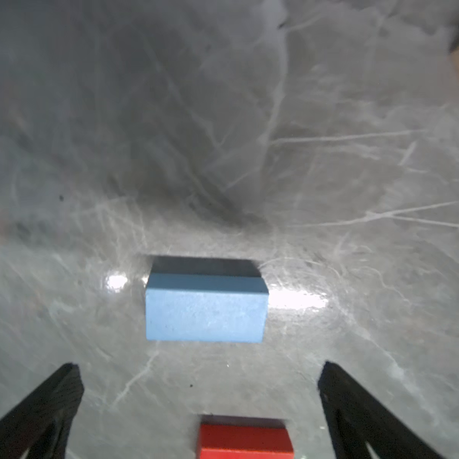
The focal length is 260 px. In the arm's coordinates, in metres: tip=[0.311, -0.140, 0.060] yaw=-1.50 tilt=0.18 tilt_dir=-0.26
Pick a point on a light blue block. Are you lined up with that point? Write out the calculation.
Light blue block: at (197, 308)
Where the gripper would land: (204, 319)
Error right in the image ~ -0.003 m
Error up in the image ~ 0.006 m
Image right, in the arm's axes = (cos(yaw), sin(yaw)) = (cos(-1.50), sin(-1.50)) = (0.071, -0.997)
Image up, in the arm's axes = (-sin(yaw), cos(yaw)) = (0.997, 0.071)
Move = error right * image right + error up * image up = -0.003 * (0.071, -0.997) + 0.006 * (0.997, 0.071) = (0.006, 0.003) m
Goal = tip + move = (0.311, -0.140) + (0.006, 0.003) = (0.317, -0.137) m
Distance to move = sqrt(0.006**2 + 0.003**2) = 0.007 m
Lined up (within 0.02 m)? 0.007 < 0.02, so yes
